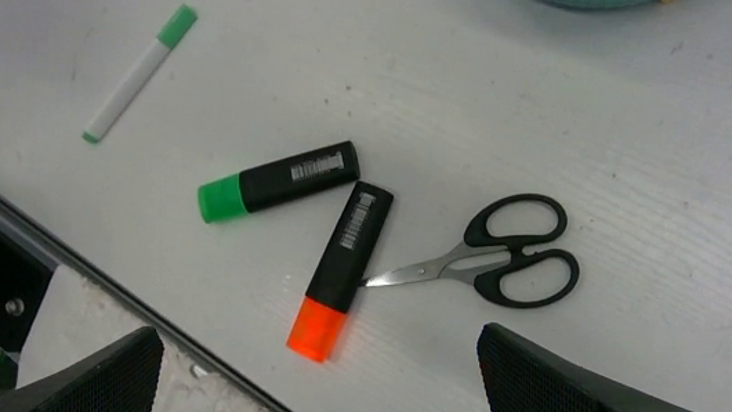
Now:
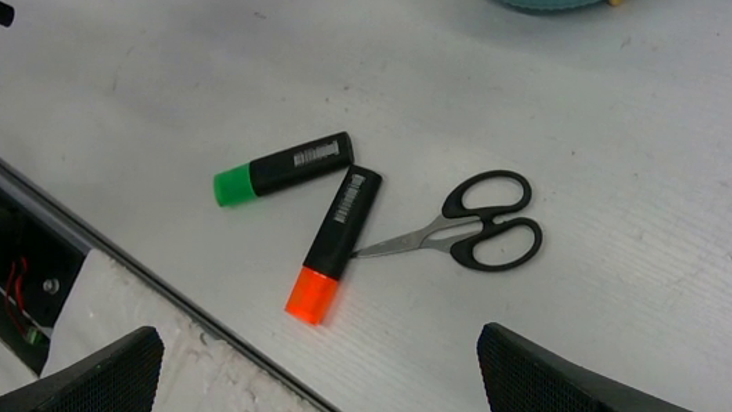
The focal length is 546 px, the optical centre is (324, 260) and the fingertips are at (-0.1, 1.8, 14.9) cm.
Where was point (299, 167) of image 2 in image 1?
[297, 182]
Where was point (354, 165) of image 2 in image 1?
[361, 181]
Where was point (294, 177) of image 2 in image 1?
[292, 192]
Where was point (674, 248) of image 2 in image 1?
[728, 288]
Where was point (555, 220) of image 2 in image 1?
[594, 251]
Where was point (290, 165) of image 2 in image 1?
[287, 179]
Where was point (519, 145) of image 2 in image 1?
[552, 164]
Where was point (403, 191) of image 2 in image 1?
[418, 212]
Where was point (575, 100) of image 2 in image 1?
[616, 114]
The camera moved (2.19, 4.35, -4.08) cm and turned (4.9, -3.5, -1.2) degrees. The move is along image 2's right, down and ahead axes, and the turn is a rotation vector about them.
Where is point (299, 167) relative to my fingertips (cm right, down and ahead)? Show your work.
Same point in image 1: (297, 182)
Lens distortion: small
Corrected for the turn = (297, 182) rotated by (-4.9, 3.5, 1.2) degrees = (332, 229)
Disparity in y = 229 − 167 = 62 px
Pixels from centre = 229 − 260 = -31 px
Depth = (focal length × move down − pixels from centre × move ahead) ÷ disparity = (546 × 4.35 − (-31) × (-4.08)) ÷ 62 = (2375.1 − 126.48) ÷ 62 = 2248.62 ÷ 62 = 36.3 cm
Right of the camera = (x − centre x) × depth ÷ focal length = (299 − 324) × 36.3 ÷ 546 = -1.7 cm
Down from the camera = (y − centre y) × depth ÷ focal length = (167 − 260) × 36.3 ÷ 546 = -6.2 cm
From the fingertips = (right, down, depth) − fingertips = (-1.7, -6.2, 36.3) − (-0.1, 1.8, 14.9) = (-1.6, -8.0, 21.4) cm
Would the fingertips close on that exact spot? no
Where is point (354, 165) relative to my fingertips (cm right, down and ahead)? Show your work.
Same point in image 1: (361, 181)
Lens distortion: small
Corrected for the turn = (361, 181) rotated by (-4.9, 3.5, 1.2) degrees = (395, 229)
Disparity in y = 229 − 165 = 64 px
Pixels from centre = 229 − 260 = -31 px
Depth = (focal length × move down − pixels from centre × move ahead) ÷ disparity = (546 × 4.35 − (-31) × (-4.08)) ÷ 64 = (2375.1 − 126.48) ÷ 64 = 2248.62 ÷ 64 = 35.1 cm
Right of the camera = (x − centre x) × depth ÷ focal length = (354 − 324) × 35.1 ÷ 546 = 1.9 cm
Down from the camera = (y − centre y) × depth ÷ focal length = (165 − 260) × 35.1 ÷ 546 = -6.1 cm
From the fingertips = (right, down, depth) − fingertips = (1.9, -6.1, 35.1) − (-0.1, 1.8, 14.9) = (2.0, -7.9, 20.2) cm
Would the fingertips close on that exact spot? no
